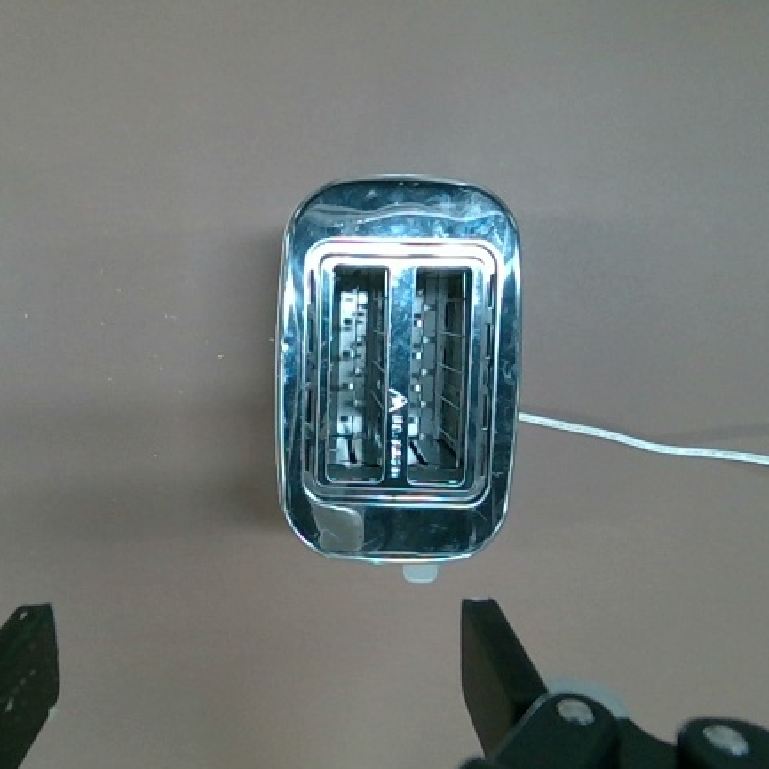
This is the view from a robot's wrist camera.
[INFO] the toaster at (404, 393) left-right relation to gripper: right
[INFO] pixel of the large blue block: No large blue block in this image.
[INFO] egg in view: No.
